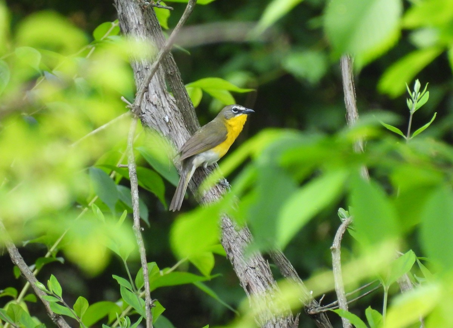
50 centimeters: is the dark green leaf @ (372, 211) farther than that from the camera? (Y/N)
Y.

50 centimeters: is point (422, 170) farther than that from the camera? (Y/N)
Y.

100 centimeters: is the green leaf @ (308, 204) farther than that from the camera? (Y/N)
N.

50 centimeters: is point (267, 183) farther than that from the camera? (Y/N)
Y.

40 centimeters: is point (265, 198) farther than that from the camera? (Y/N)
Y.

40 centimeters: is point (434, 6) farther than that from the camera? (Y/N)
Y.

